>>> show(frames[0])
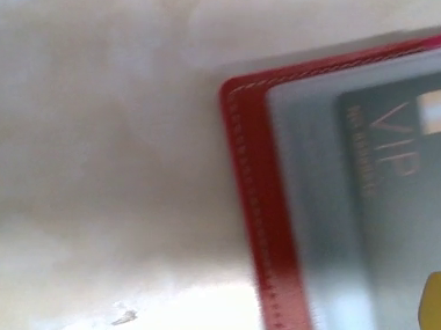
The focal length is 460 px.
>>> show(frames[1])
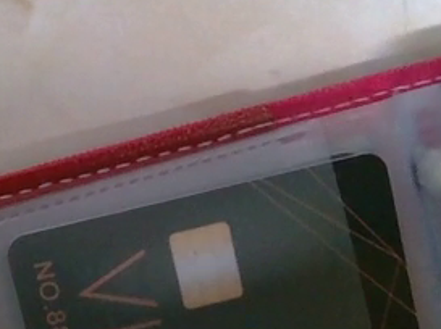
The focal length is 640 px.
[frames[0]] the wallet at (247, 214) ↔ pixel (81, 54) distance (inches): 2.6
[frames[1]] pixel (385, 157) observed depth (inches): 3.6
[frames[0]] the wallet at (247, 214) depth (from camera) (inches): 5.3
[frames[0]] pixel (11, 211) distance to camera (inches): 5.1
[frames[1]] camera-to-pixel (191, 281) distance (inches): 3.5
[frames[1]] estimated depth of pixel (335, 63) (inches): 3.8
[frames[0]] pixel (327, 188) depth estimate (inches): 5.3
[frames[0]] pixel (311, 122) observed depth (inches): 5.2
